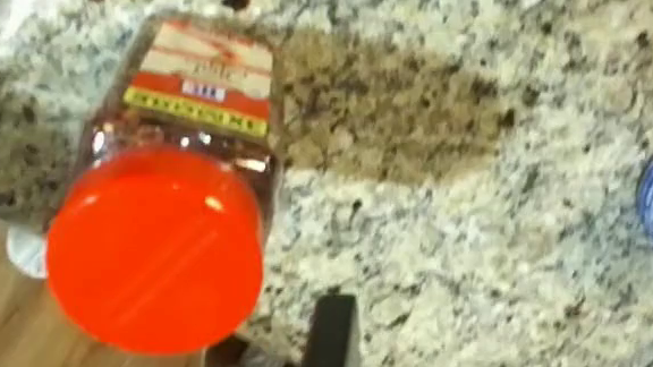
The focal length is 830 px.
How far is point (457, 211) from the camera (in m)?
0.389
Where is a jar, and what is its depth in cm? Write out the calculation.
Position in the image: (162, 221)
Edge pixels: (81, 155), (269, 224)
Size in the image = √((269 − 81)² + (224 − 155)²) = 200 px
Actual size ≈ 5.5 cm
Depth = focal length × actual size ÷ size in the image = 830 × 5.5 ÷ 200 = 22.8 cm
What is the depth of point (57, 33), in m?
0.327
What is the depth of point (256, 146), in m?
0.242
